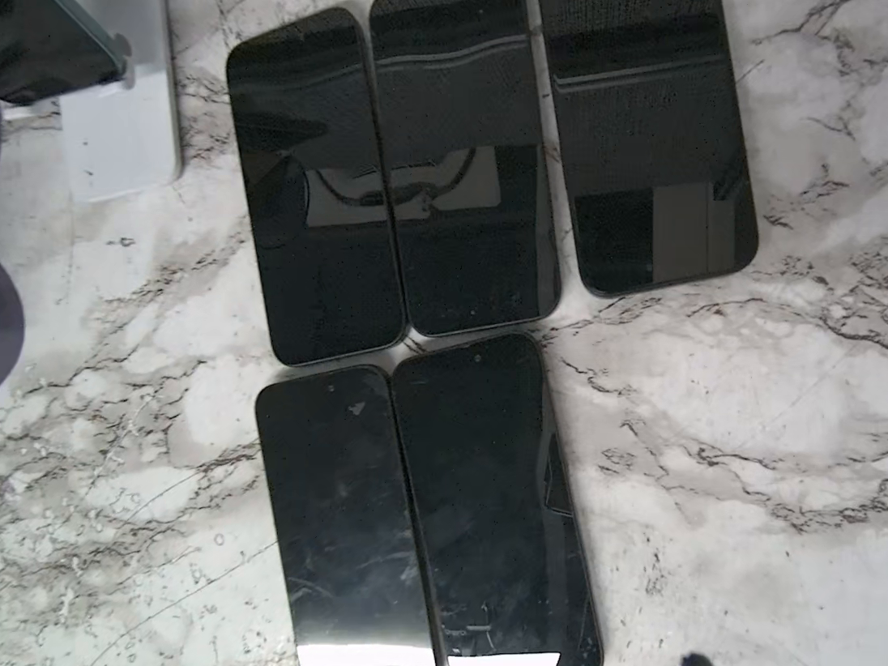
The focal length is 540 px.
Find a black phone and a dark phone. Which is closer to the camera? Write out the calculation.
Black phone: pixel (302, 113), depth ≈ 25.5 cm
Dark phone: pixel (642, 82), depth ≈ 22.2 cm
Compare the depths: 22.2 < 25.5
Closer: dark phone
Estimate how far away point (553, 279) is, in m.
0.23
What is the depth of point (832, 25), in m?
0.21
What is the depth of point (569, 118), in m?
0.23
